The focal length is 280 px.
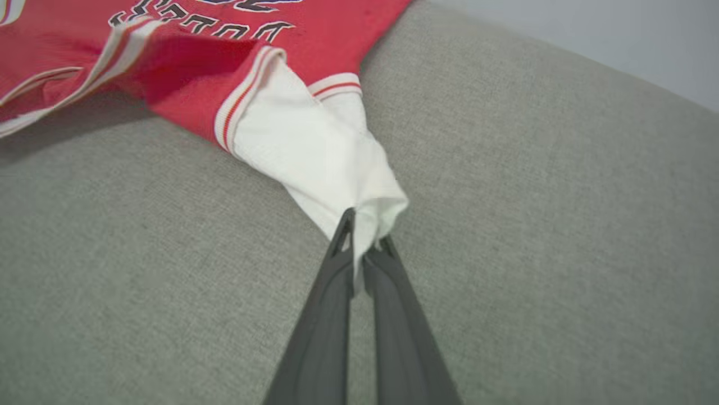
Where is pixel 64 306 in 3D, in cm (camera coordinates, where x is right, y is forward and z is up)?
(-16.0, 13.9, -5.7)

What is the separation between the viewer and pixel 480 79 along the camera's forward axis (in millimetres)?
228

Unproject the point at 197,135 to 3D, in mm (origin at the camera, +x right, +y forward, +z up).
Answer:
(-108, 181, 43)

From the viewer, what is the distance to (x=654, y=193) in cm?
18.7

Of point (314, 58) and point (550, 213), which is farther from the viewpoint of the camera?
point (314, 58)

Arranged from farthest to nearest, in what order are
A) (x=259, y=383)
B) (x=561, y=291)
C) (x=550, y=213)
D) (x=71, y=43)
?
(x=71, y=43)
(x=550, y=213)
(x=561, y=291)
(x=259, y=383)

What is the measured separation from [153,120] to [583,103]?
0.34 metres

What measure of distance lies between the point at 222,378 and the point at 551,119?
276 mm

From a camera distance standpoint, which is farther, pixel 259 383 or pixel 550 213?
pixel 550 213

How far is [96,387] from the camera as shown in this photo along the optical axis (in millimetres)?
126

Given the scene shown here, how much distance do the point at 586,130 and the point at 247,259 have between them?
0.26 metres

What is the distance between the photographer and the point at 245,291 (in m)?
0.14

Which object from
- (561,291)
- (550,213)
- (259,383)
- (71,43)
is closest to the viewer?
(259,383)

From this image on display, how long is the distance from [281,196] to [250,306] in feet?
0.21

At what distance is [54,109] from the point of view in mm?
178

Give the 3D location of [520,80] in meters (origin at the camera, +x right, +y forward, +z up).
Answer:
(0.139, 0.234, 0.104)

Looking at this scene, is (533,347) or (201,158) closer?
(533,347)

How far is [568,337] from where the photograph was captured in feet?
0.46

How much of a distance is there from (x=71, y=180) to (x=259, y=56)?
5.69 inches

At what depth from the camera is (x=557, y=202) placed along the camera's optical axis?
0.578ft

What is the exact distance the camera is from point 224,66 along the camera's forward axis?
17.5 centimetres

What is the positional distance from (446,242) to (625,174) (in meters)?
0.15

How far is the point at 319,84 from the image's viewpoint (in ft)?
0.60
